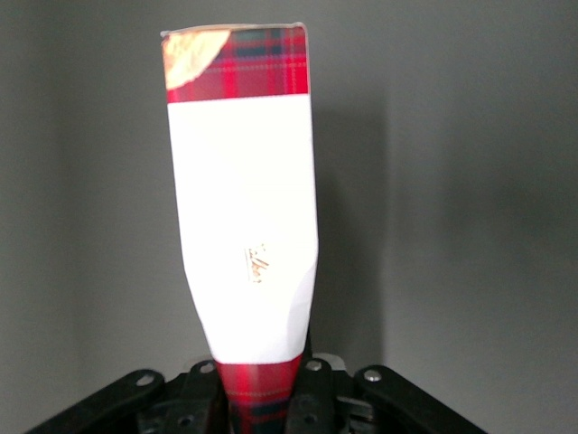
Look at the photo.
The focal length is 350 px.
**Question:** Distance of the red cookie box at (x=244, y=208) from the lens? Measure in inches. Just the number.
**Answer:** 4.0

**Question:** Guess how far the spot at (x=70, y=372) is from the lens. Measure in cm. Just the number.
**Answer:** 26.4

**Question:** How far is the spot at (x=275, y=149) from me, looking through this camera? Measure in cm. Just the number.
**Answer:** 10.0

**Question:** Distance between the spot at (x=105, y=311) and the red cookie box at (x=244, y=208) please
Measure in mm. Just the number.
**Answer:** 205

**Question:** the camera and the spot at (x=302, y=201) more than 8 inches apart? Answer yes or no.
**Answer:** No.

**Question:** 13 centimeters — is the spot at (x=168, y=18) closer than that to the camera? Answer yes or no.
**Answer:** No.

